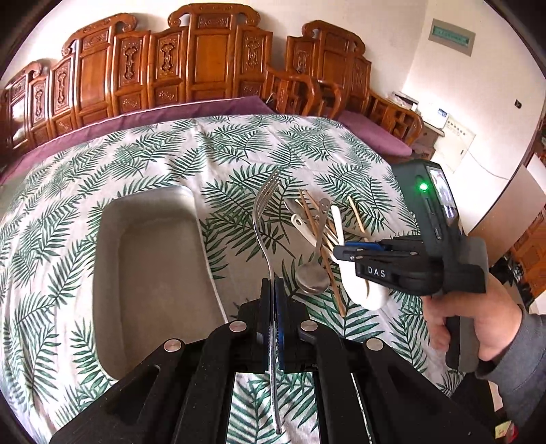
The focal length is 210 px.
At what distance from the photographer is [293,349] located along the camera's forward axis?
71mm

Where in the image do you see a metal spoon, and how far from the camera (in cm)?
(312, 280), 24.3 cm

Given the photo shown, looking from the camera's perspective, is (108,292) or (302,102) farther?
(302,102)

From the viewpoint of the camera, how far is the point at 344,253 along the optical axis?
231mm

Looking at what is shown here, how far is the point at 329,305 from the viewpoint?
0.23 meters

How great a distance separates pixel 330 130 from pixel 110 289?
26.59 inches

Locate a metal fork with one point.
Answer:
[256, 217]

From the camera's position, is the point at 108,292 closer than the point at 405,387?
No

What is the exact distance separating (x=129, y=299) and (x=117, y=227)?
94 millimetres

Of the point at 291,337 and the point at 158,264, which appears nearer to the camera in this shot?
the point at 291,337

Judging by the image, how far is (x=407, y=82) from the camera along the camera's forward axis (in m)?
1.30

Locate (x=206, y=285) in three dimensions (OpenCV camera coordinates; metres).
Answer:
(-0.073, 0.058, 0.221)

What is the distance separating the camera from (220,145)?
0.42 metres

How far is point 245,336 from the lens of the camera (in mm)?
76

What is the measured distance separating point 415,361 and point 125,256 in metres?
0.40

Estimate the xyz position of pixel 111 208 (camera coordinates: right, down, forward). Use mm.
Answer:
(-200, -30, 201)

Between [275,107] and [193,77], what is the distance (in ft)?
1.65

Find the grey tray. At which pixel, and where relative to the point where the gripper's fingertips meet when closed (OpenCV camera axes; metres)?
(154, 266), offset (-0.141, 0.006, 0.088)

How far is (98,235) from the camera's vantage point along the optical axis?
171mm

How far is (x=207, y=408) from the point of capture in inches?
1.56
